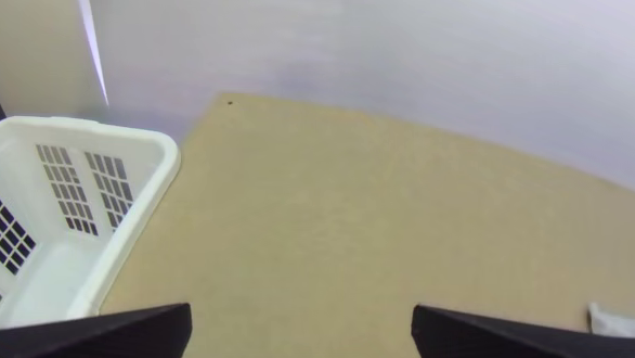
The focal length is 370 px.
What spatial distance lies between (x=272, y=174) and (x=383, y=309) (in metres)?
0.191

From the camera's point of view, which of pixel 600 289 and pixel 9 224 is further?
pixel 9 224

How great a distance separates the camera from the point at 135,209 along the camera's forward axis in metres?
0.347

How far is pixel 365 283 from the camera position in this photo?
0.318m

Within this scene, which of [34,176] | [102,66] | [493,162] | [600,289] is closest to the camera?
[600,289]

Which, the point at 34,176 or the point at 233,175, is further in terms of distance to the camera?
the point at 34,176

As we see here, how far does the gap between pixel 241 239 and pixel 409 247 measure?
0.161 m

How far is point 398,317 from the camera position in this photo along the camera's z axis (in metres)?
0.295

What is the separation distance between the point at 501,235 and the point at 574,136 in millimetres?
346

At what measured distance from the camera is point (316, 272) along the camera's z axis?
32.3 cm

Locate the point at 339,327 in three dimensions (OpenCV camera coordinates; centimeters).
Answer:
(1.9, 12.0, 28.7)

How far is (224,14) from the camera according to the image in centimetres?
57.2

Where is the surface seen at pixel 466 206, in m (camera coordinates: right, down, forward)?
(0.166, 0.028, 0.392)

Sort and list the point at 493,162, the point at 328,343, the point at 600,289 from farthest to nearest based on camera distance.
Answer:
1. the point at 493,162
2. the point at 600,289
3. the point at 328,343

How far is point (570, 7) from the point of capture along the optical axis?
1.365 ft

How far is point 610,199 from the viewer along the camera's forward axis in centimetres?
42.6

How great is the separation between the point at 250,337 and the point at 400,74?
0.462 meters

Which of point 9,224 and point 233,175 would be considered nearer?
point 233,175

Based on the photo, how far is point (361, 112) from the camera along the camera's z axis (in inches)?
19.90

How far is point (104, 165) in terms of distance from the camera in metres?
0.470

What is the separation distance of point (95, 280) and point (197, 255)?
0.100m

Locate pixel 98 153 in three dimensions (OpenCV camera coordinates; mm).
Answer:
(-306, -43, 460)

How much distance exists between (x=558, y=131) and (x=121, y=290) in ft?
2.223
